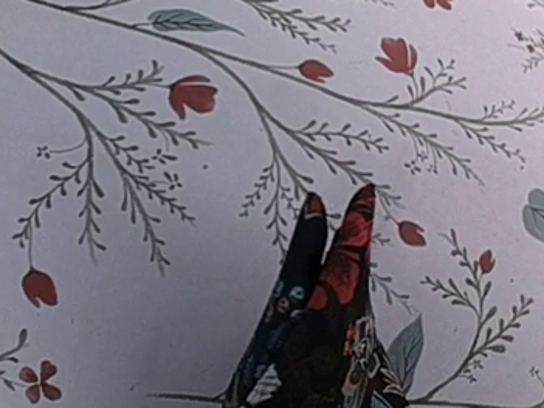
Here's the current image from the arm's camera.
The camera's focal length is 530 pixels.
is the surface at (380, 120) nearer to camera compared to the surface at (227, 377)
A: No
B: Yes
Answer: A
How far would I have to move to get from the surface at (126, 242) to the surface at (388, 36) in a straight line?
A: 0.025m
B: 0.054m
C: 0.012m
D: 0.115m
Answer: D
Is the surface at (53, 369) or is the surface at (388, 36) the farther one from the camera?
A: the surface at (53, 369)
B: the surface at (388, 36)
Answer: B
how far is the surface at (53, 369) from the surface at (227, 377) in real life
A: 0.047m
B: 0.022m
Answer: A
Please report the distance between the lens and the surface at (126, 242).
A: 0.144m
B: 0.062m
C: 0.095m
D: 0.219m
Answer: A
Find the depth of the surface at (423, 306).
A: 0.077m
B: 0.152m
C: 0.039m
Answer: B
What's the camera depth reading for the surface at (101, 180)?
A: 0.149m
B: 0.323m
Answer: A
